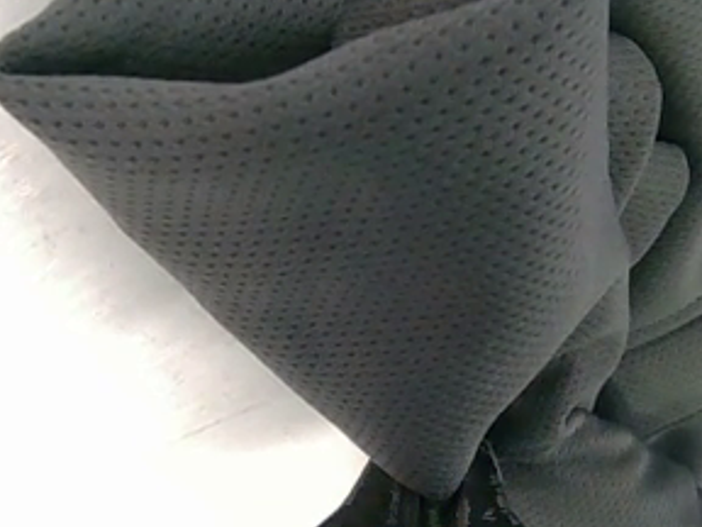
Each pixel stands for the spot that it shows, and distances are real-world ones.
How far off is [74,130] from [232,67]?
17 millimetres

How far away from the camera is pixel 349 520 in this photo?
0.104 m

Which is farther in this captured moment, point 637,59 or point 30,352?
point 30,352

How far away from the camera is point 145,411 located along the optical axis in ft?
0.481

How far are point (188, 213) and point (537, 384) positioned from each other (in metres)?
0.060

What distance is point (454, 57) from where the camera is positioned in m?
0.088

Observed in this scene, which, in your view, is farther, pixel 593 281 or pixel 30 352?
pixel 30 352

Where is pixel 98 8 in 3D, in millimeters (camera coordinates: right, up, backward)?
(-23, 24, -95)

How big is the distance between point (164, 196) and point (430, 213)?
27mm

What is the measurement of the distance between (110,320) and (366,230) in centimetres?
4.7

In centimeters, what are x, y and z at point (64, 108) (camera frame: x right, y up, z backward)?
(-2.6, 1.4, -9.5)

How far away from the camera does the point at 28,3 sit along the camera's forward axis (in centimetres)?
10.0

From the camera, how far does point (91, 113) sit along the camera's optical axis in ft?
0.313

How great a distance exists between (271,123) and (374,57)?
0.039 ft

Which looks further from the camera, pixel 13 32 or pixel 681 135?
pixel 681 135

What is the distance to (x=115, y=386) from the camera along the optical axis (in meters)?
0.142

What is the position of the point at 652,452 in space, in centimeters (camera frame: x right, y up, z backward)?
(5.9, -3.7, -18.1)

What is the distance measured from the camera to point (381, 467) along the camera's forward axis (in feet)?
0.410

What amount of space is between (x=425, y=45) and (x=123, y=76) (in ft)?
0.103

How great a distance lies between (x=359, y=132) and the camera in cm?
9.3

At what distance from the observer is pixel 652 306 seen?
0.482 ft
